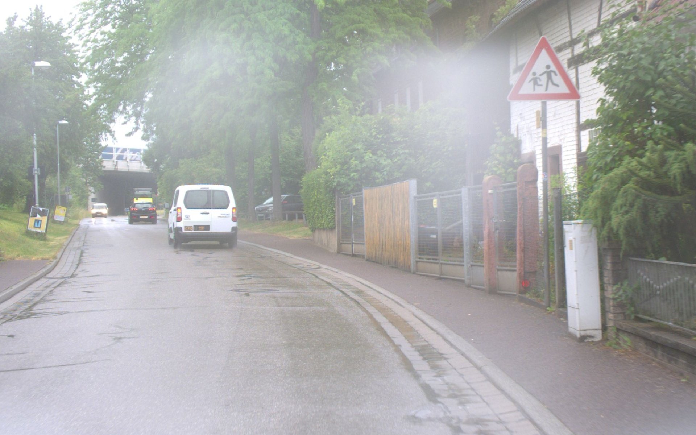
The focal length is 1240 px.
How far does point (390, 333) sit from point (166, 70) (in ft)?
150

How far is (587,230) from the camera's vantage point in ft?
37.0

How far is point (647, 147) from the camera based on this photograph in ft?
38.1

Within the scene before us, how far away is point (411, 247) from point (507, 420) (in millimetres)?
15126

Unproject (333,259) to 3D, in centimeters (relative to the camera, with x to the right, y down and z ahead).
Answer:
(-27, 102, 2741)

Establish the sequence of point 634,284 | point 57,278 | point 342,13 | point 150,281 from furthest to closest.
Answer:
point 342,13 → point 57,278 → point 150,281 → point 634,284

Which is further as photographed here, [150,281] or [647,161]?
[150,281]

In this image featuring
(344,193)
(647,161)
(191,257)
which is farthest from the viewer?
(344,193)

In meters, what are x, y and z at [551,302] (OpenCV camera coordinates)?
(2.47, 1.06, 14.89)

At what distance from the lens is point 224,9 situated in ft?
132

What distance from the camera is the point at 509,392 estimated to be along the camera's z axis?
9.14m

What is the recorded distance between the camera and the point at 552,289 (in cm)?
1472

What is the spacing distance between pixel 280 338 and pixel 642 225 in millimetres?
4169

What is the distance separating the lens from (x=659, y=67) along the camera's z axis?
11.4 meters

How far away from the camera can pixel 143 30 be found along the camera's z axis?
61.2m

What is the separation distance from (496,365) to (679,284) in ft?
5.60

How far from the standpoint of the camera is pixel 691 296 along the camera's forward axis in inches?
361

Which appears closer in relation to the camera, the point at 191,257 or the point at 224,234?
the point at 191,257

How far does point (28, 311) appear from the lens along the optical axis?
16.5 metres

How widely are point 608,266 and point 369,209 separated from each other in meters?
16.6

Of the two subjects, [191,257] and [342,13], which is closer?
[191,257]

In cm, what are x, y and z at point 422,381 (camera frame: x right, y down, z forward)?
(61, 133, 990)

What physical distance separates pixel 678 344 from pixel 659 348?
0.66 meters
